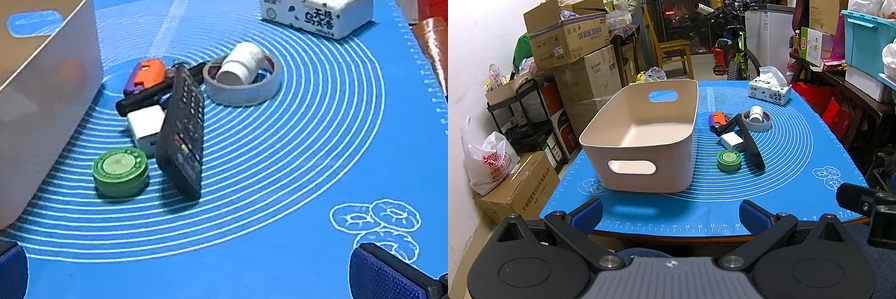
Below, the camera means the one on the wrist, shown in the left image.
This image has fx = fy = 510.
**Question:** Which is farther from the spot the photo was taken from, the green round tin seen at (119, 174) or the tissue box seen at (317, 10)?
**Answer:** the tissue box

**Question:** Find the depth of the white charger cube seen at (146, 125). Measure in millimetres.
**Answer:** 470 mm

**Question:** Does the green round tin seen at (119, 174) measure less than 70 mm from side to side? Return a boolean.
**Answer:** true

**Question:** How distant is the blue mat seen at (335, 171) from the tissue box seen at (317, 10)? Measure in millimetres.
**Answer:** 272 mm

